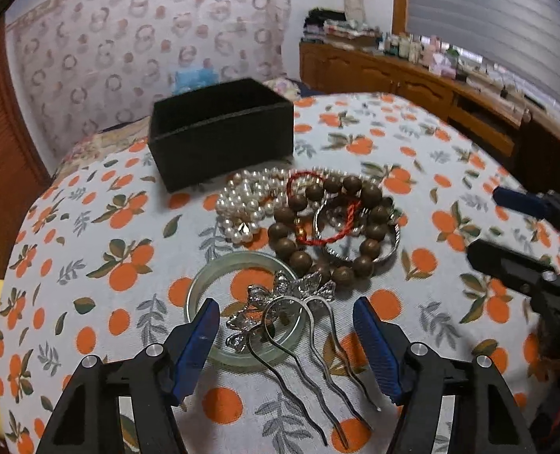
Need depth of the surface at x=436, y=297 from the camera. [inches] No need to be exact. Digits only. 5
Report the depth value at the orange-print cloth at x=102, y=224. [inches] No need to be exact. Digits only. 7
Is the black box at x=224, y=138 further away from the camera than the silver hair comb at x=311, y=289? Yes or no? Yes
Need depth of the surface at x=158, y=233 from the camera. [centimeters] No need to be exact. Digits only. 18
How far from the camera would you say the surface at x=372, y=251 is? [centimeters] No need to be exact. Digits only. 14
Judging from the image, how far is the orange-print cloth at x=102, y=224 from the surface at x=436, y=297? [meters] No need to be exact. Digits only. 0.28
